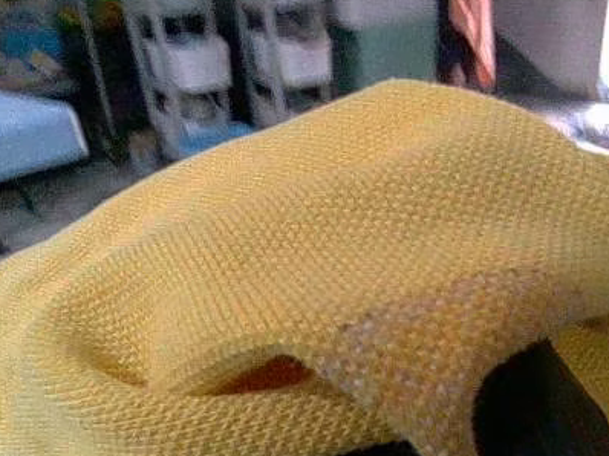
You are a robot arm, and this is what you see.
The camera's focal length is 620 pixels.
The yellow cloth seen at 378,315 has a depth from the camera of 5.5 cm.
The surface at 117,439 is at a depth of 6.2 cm.
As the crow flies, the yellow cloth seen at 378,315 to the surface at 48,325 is 4.0 cm.
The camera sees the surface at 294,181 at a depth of 7.0 cm.
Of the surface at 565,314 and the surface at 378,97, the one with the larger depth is the surface at 378,97.
